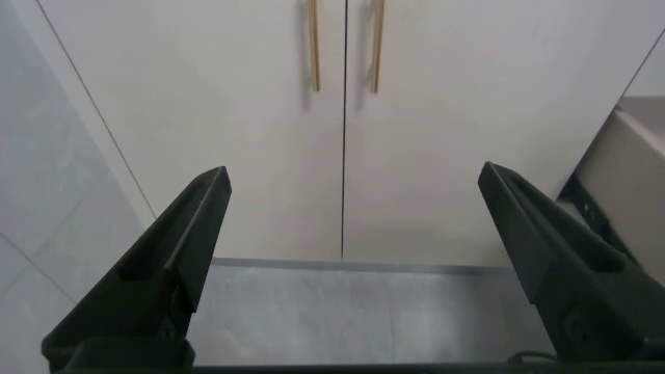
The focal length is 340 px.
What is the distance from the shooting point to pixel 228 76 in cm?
49.8

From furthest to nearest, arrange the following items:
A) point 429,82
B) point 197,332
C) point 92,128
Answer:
1. point 197,332
2. point 92,128
3. point 429,82

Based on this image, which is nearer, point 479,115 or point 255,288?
point 479,115

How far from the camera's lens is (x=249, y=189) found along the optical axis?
65.5cm

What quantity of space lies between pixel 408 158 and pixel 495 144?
5.63 inches

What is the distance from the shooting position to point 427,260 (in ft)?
2.589

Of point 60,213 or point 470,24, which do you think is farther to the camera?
point 60,213

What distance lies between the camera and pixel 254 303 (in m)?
0.843

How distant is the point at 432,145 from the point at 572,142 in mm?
228

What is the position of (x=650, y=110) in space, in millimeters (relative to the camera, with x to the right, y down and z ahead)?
(493, -128, 514)

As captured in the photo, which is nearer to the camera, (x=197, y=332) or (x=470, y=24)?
(x=470, y=24)

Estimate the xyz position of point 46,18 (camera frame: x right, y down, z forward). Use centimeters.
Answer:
(-38.5, -23.8, 45.3)

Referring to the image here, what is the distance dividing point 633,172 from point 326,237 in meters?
0.536

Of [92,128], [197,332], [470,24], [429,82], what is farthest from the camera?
[197,332]

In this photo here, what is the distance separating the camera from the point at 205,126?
55.9 centimetres

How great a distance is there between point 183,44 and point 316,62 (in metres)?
0.191

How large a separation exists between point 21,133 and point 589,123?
84.0cm

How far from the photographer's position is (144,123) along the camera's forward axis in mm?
559

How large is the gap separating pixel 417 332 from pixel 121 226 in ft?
2.237

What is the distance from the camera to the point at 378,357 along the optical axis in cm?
74.9

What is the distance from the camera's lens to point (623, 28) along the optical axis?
0.431 m

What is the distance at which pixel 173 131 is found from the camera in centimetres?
56.8

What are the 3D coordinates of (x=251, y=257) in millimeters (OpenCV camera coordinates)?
(-186, 151, 802)
